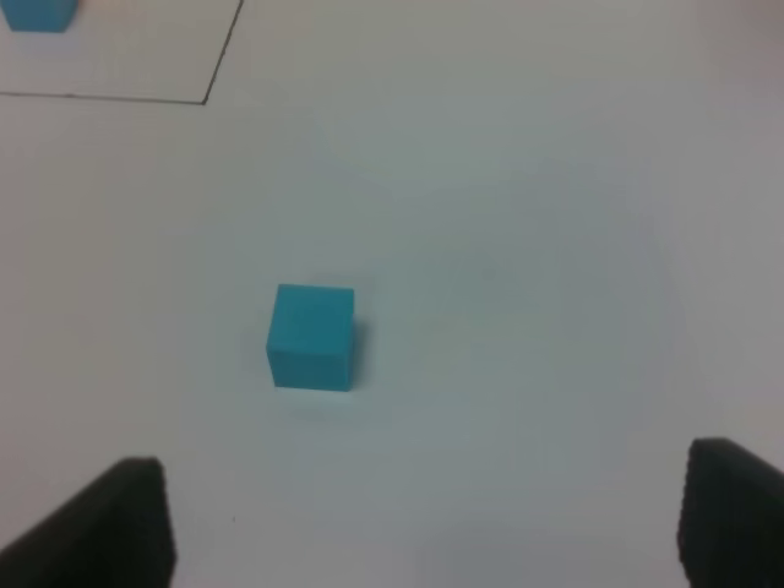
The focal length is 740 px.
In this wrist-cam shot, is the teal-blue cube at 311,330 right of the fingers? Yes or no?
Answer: no
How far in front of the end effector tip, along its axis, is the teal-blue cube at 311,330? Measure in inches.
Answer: approx. 9.5 in
